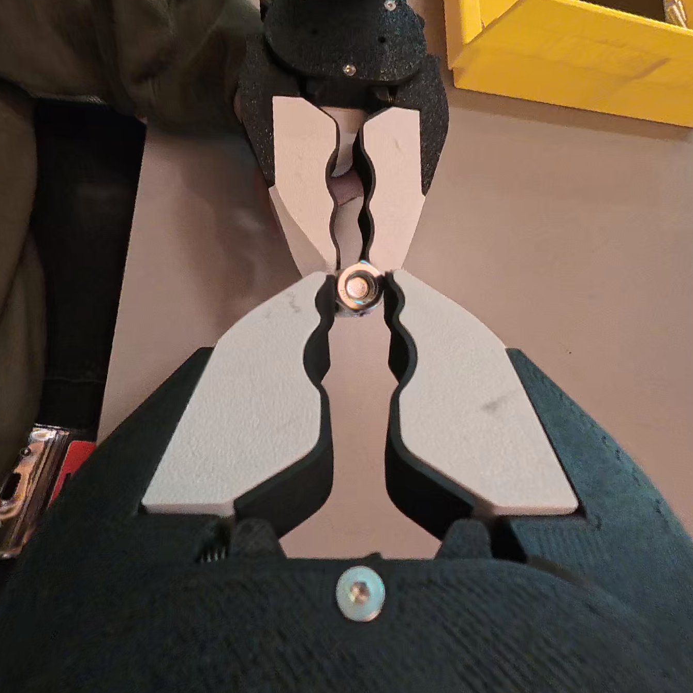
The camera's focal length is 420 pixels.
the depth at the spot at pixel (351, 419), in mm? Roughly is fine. 284 mm
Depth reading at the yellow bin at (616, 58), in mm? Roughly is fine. 272 mm
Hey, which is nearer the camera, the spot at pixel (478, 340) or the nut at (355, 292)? the spot at pixel (478, 340)
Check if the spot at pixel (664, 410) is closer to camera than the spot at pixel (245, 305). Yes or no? no
